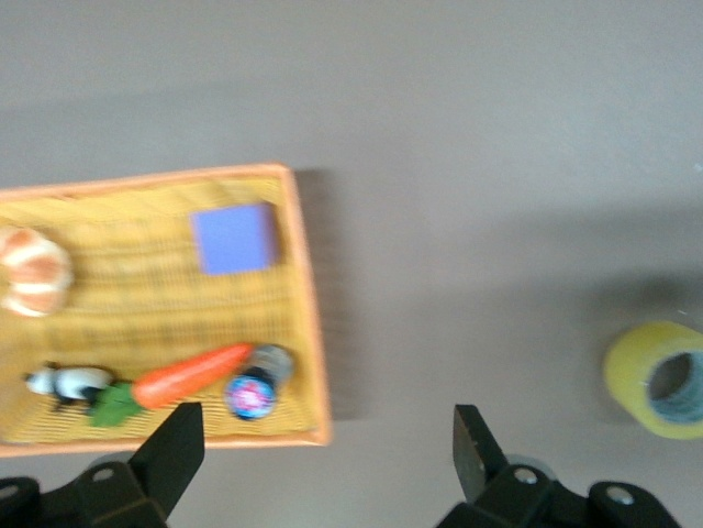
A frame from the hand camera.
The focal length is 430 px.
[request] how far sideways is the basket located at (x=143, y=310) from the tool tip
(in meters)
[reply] 0.23 m to the left.
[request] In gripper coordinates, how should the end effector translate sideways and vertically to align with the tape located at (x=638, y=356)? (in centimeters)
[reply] Move the gripper 29 cm to the right and 5 cm down.
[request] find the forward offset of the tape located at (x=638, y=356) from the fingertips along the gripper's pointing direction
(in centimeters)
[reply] About 26 cm.
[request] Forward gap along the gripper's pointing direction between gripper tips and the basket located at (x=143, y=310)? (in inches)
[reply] 13 in forward.
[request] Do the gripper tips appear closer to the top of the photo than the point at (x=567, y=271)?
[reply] No.
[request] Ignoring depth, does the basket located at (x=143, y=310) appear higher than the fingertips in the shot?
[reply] Yes.
